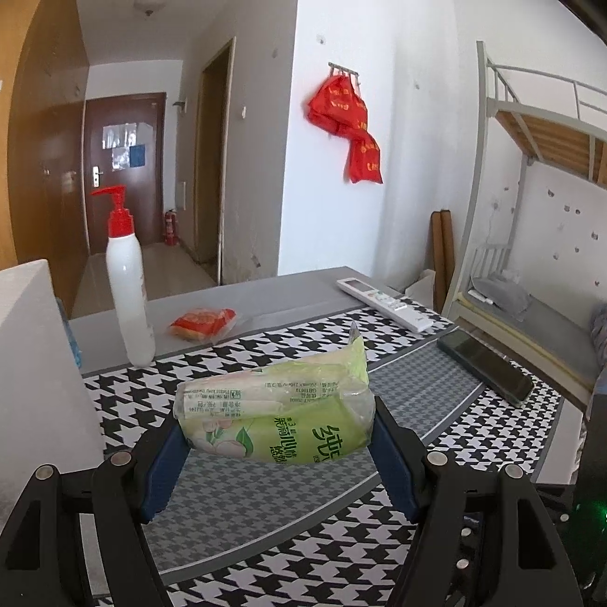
Suppose a hand passes sideways just in front of the lens, blocking the dark phone near x=486, y=369 earlier than the white pump bottle near x=129, y=280. From which side, right or left, did it enter?
right
If the robot visits the white pump bottle near x=129, y=280 first and then the white remote near x=386, y=304, which way does it travel between them, right or left?
right
Stretching a string straight from the camera to each, which of the red snack packet near x=204, y=322 or the green tissue pack near x=276, y=411 needs less string?
the green tissue pack
Would turning the camera left swing it away from or toward the red snack packet near x=204, y=322?
toward
If the gripper traveled in a straight line from the camera to each object, which trip would be longer, the green tissue pack near x=276, y=411 or the white pump bottle near x=129, y=280?
the white pump bottle
